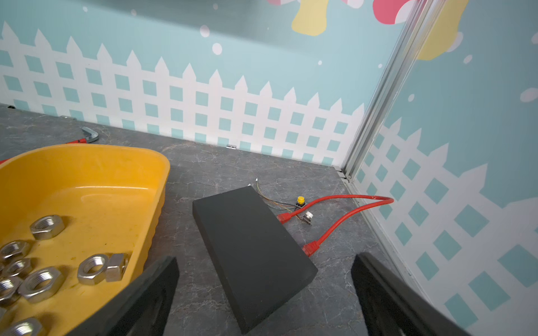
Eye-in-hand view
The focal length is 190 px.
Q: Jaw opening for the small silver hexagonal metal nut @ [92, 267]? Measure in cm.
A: A grasp on the small silver hexagonal metal nut @ [92, 267] requires a jaw opening of about 2.6cm.
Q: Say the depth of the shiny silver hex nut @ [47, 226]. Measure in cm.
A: The camera is separated from the shiny silver hex nut @ [47, 226] by 21.9cm.
